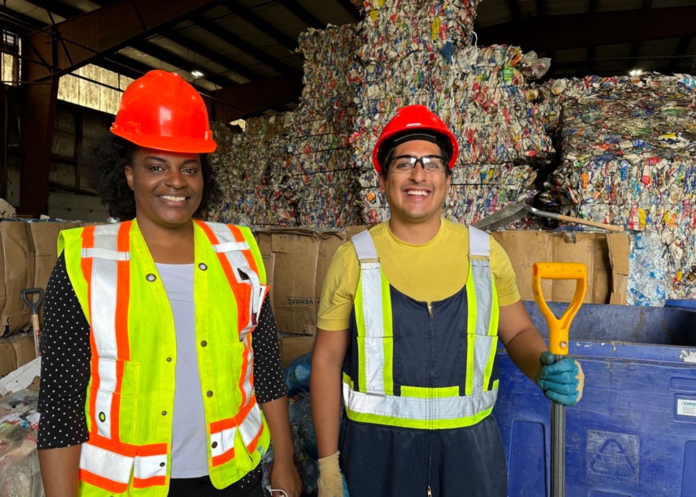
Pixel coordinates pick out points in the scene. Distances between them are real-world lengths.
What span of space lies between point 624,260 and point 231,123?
13.1m

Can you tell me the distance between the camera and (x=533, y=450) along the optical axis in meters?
1.73

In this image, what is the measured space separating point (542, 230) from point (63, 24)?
8513 mm

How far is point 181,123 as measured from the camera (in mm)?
1316

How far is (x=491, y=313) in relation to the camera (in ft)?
5.01

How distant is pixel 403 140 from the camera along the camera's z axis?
1.61 metres

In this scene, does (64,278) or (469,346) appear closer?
(64,278)

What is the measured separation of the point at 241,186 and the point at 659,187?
5441mm

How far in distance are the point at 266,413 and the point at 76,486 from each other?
0.53m

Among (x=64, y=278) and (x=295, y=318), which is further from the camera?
(x=295, y=318)

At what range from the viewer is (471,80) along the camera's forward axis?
12.4 ft

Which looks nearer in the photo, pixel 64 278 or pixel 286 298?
pixel 64 278

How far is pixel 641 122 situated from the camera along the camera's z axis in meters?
3.89

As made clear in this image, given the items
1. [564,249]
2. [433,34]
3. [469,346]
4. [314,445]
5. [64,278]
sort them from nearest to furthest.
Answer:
[64,278] → [469,346] → [314,445] → [564,249] → [433,34]

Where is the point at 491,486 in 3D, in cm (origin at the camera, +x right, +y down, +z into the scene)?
(46, 75, 145)

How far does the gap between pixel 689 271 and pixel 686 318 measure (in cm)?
178

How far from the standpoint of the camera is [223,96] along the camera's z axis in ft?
38.4

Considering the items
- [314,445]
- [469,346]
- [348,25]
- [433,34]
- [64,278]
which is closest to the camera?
[64,278]

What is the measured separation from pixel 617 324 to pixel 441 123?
1.51 meters

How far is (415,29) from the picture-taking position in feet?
12.6

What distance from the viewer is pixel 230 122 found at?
12.6m

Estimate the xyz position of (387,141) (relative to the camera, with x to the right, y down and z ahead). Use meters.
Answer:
(0.14, -0.39, 1.66)

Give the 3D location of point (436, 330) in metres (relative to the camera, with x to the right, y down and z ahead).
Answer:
(0.28, 0.26, 1.46)
